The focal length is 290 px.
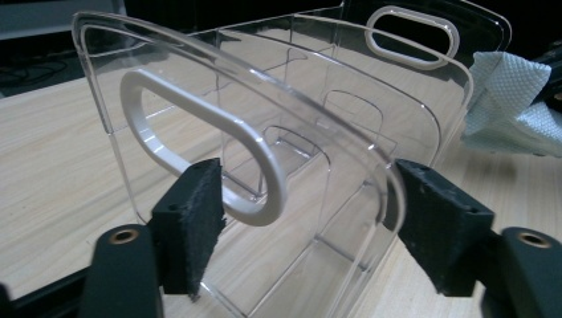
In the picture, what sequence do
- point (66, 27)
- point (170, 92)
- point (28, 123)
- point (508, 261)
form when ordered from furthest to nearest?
point (66, 27)
point (28, 123)
point (170, 92)
point (508, 261)

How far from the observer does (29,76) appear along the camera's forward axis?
1.598 metres

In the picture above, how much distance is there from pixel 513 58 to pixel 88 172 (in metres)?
0.349

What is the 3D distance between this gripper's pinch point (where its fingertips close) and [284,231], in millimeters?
115

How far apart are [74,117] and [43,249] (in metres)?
0.167

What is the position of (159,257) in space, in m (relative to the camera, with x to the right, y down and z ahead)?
(-0.028, 0.023, 0.066)

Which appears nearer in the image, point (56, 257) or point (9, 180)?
point (56, 257)

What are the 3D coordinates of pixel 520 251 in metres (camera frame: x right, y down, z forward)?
(0.050, 0.019, 0.060)

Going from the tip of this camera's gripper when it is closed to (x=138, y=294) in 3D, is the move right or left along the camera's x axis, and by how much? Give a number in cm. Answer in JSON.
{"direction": "left", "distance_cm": 3.4}

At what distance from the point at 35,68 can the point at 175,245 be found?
2.207 metres

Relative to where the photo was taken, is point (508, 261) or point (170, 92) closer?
point (508, 261)

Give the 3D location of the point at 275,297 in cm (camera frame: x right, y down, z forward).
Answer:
(-0.4, 8.7, 18.0)

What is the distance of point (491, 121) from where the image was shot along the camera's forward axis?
23.6 centimetres

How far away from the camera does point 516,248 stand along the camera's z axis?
0.198ft

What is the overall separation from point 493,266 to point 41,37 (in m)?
2.327

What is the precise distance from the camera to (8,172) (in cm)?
23.5

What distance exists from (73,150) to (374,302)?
0.282 metres

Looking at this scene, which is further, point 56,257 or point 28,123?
point 28,123

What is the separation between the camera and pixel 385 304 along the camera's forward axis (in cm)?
18.4

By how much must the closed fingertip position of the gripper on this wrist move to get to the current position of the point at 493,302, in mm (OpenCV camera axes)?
(38, 25, -49)

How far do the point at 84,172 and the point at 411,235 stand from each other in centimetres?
26.0

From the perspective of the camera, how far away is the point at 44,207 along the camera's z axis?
0.699 ft

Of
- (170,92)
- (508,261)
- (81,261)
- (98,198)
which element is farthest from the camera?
(98,198)

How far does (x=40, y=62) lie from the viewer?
5.642ft

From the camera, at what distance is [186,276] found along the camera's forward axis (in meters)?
0.069

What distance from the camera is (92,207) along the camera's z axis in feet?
0.713

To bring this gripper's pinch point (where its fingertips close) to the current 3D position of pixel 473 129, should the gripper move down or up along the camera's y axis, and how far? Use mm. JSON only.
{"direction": "up", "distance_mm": 34}
